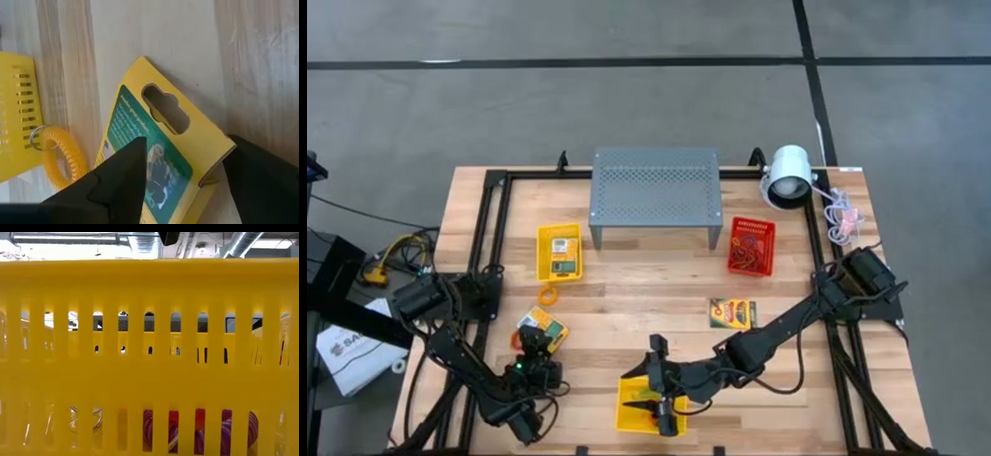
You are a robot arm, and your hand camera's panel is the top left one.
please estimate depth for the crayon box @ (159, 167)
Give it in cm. 10.2 centimeters
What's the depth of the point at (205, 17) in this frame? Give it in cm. 10.1 centimeters
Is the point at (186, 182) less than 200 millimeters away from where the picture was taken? yep
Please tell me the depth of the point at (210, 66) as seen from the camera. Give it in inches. 4.0 inches
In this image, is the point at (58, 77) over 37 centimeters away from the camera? nope
